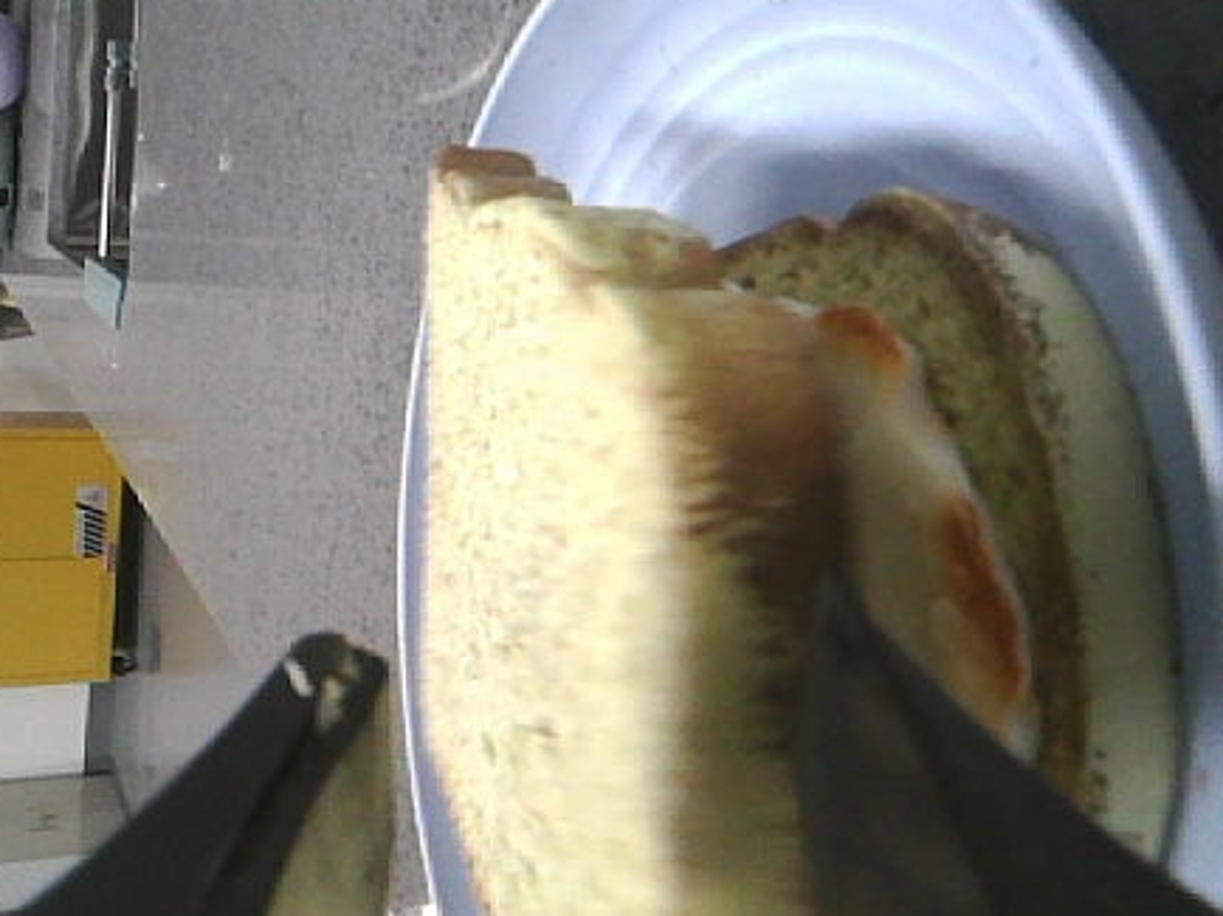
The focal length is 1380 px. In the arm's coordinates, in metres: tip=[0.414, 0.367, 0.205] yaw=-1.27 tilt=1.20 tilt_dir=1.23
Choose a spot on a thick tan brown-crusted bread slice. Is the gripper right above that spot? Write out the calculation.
Thick tan brown-crusted bread slice: pixel (632, 429)
Going straight down, the gripper lands at: (1118, 717)
Offset right in the picture ≈ -0.012 m
Offset up in the picture ≈ 0.028 m
Picture right, in the arm's axes = (cos(yaw), sin(yaw)) = (cos(-1.27), sin(-1.27)) = (0.296, -0.955)
Picture up, in the arm's axes = (-sin(yaw), cos(yaw)) = (0.955, 0.296)
Move = offset right × picture right + offset up × picture up = -0.012 × (0.296, -0.955) + 0.028 × (0.955, 0.296) = (0.023, 0.020) m
New position = tip + move = (0.414, 0.367) + (0.023, 0.020) = (0.437, 0.387) m
Distance to move = √(0.023² + 0.020²) = 0.030 m
Lined up (within 0.02 m)? 0.030 ≥ 0.02, so no
